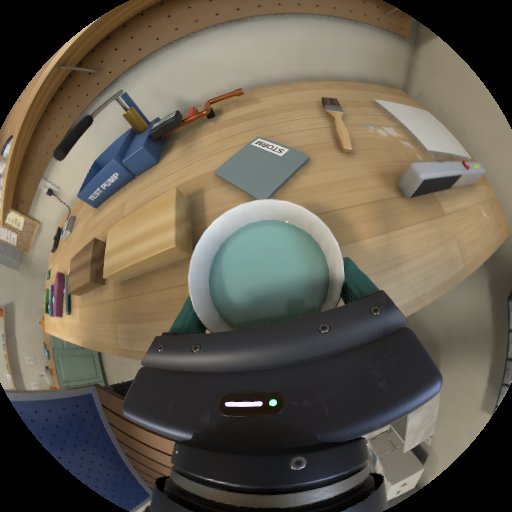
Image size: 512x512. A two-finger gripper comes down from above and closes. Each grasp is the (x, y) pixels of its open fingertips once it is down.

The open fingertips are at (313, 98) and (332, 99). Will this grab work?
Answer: No

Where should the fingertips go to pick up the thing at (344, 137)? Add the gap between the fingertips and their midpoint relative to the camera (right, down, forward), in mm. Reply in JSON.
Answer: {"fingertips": [[318, 119], [354, 123]], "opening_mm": 68, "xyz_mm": [148, -246, 222]}

